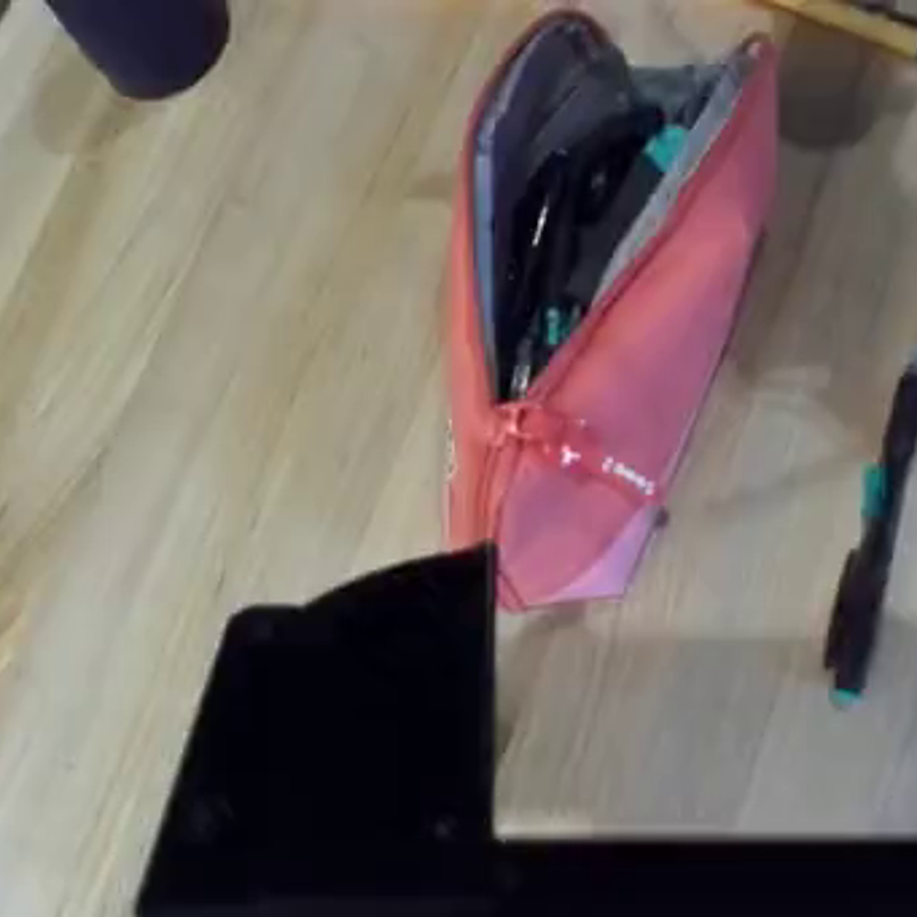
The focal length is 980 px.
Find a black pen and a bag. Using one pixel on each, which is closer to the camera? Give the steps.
Black pen: at (875, 533), depth ~ 37.9 cm
Bag: at (603, 321), depth ~ 34.2 cm
Comparison: 34.2 < 37.9
Closer to the camera: bag
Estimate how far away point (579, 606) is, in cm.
40.0
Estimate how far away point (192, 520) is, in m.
0.445
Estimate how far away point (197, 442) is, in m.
0.454
